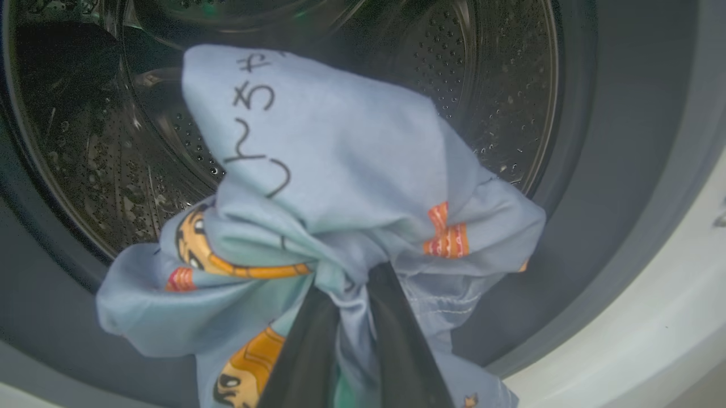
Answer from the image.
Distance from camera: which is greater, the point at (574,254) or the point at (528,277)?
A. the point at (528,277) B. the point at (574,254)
A.
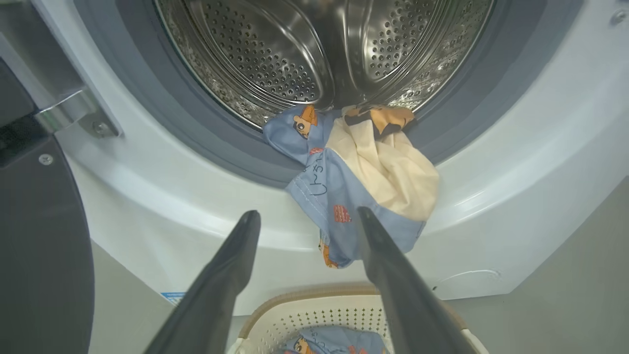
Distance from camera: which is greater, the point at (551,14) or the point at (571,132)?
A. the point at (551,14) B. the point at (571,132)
B.
